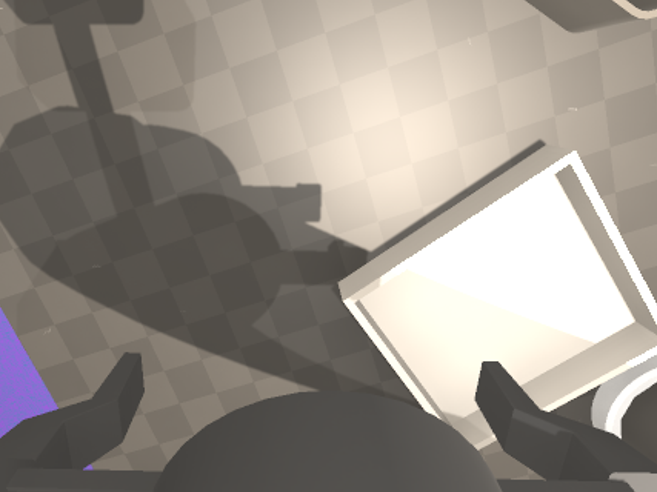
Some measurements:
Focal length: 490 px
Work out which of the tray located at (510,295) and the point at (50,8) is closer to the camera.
the point at (50,8)
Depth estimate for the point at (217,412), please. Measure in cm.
35.6 cm
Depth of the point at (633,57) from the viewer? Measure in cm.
30.7 cm
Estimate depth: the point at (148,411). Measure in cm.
35.2 cm
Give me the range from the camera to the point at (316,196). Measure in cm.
31.5 cm
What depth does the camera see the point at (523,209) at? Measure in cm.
32.6 cm
